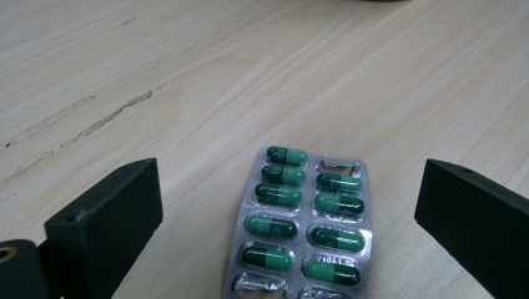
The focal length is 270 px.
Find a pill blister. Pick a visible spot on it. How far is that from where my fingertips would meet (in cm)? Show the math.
Where the fingertips would meet: at (287, 167), depth ≈ 11.4 cm
Pill blister: at (300, 257), depth ≈ 11.6 cm
Forward = object depth − fingertip depth = 11.6 − 11.4 = 0.2 cm
Right of the fingertips ≈ 0.6 cm
Down from the fingertips ≈ 3.9 cm
Total distance = √(forward² + right² + down²) = √(0.2² + 0.6² + 3.9²) = 4.0 cm
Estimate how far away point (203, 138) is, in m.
0.158
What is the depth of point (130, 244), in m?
0.076
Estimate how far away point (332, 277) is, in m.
0.111
